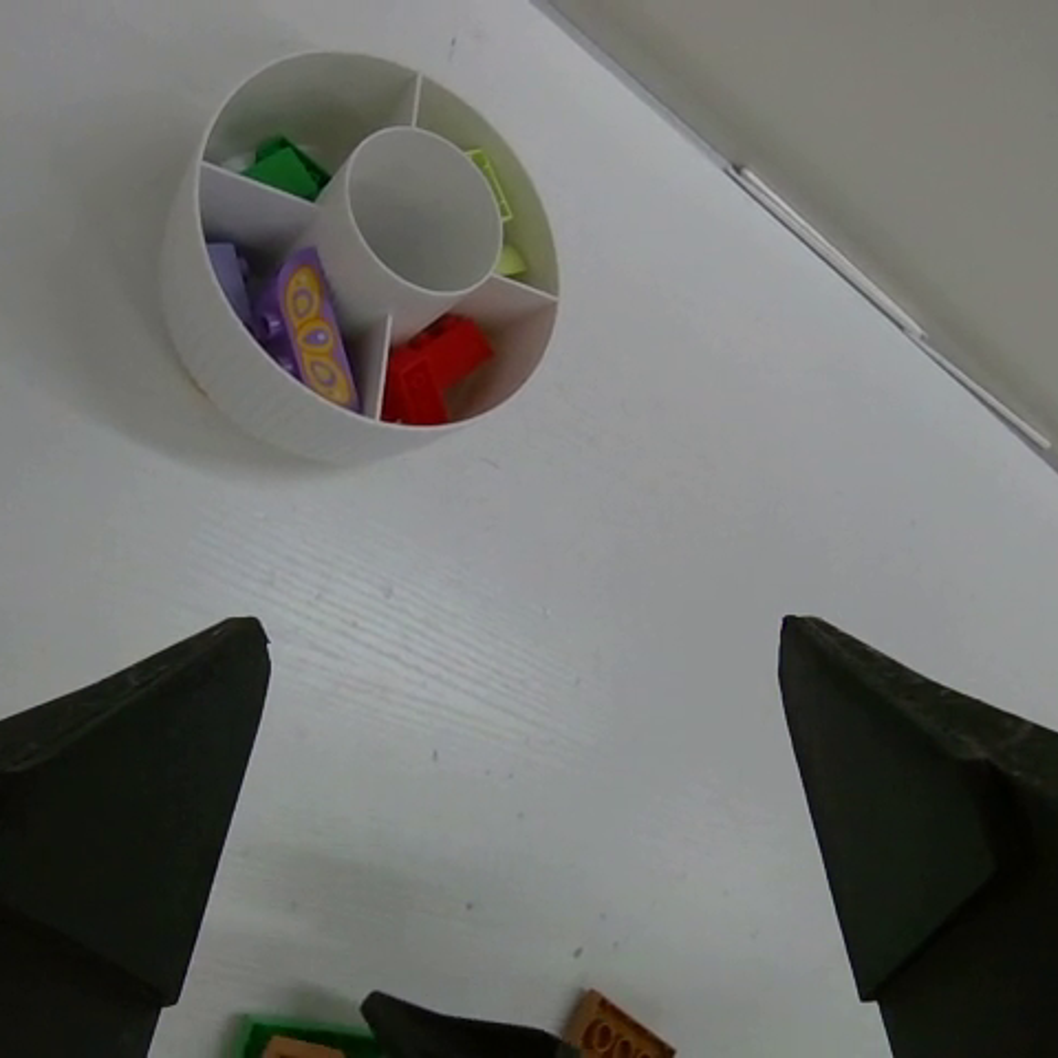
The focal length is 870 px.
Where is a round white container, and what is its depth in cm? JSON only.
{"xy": [404, 221], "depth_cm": 34.8}
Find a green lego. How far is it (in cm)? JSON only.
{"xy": [283, 166], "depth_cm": 33.6}
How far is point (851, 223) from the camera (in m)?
0.640
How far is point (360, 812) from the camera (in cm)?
38.3
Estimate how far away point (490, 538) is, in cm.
43.9
